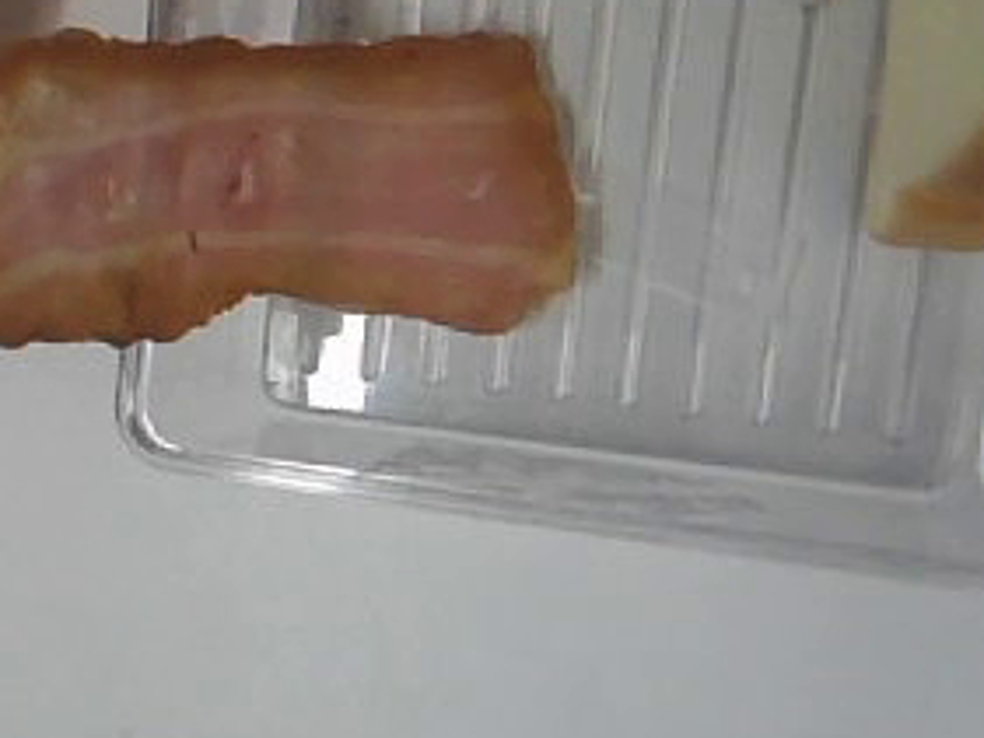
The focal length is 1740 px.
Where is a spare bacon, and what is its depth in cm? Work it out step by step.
Position in the image: (260, 187)
Edge pixels: (264, 47), (264, 295)
Apparent span = 295 - 47 = 248 px
Real span ≈ 4.1 cm
Distance = focal length · real span / apparent span = 1740 · 4.1 / 248 = 28.8 cm
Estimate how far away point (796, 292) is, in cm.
28.8
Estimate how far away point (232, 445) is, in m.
0.322
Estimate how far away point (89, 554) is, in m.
0.333
